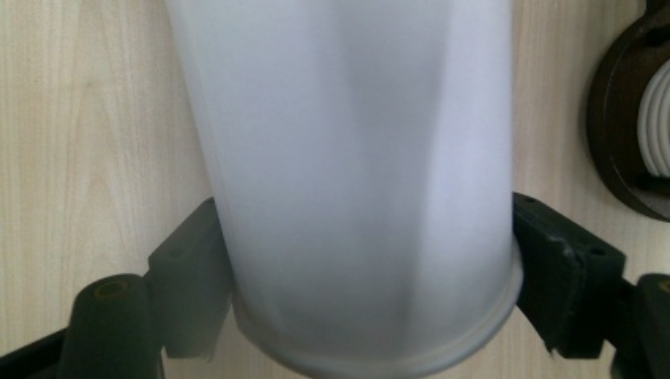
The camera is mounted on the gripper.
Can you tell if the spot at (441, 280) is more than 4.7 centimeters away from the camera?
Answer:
Yep
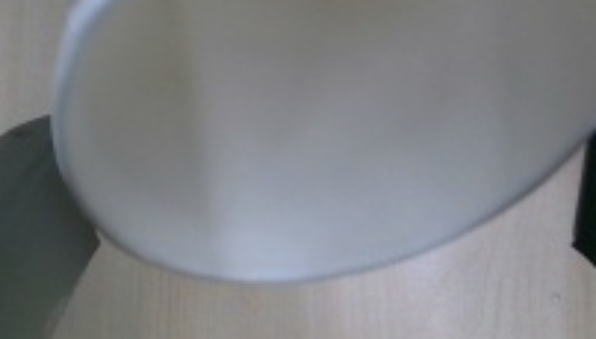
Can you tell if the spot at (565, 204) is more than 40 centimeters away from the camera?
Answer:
Nope
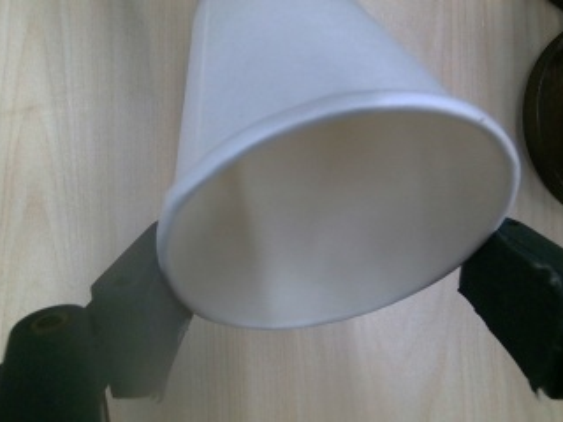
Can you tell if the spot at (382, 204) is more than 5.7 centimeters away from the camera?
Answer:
Yep
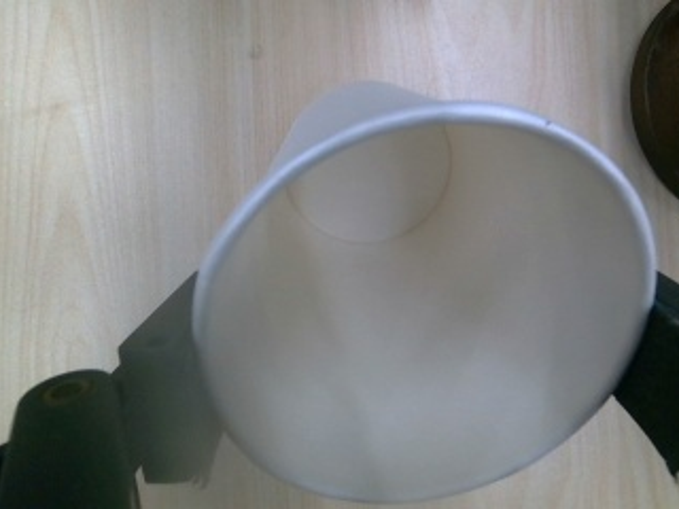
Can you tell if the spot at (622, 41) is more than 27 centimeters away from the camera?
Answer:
Nope
